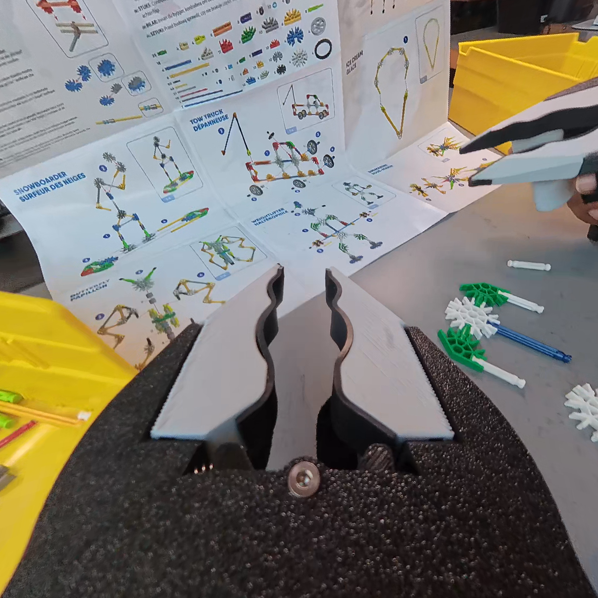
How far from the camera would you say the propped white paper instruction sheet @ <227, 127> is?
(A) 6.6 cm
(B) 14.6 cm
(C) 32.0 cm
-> C
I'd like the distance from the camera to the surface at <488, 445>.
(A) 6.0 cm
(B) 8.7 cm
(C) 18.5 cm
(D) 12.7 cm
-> A
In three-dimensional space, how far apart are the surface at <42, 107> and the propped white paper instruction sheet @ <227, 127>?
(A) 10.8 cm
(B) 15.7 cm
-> B
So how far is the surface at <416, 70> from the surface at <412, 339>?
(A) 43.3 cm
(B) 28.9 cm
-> A
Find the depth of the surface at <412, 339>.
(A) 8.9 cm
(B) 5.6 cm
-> A
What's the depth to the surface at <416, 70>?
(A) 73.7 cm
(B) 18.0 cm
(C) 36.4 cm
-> C
